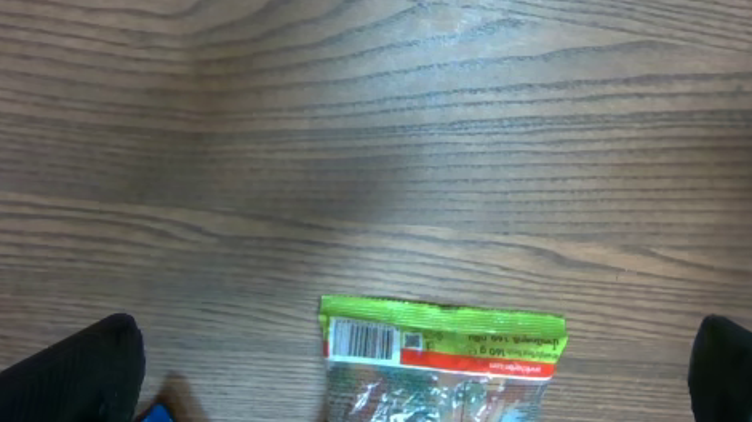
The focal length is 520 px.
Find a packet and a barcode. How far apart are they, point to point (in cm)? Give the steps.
Packet: pixel (440, 368), depth ≈ 30.4 cm
Barcode: pixel (362, 341), depth ≈ 29.5 cm
Gap in the image plane ≈ 4.9 cm
Depth gap = 30.4 − 29.5 = 0.9 cm
Straight-line distance = √(gap in the image plane² + depth gap²) = √(4.9² + 0.9²) = 5.0 cm
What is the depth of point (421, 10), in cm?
26.8
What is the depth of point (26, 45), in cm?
24.7
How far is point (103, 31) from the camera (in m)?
0.250
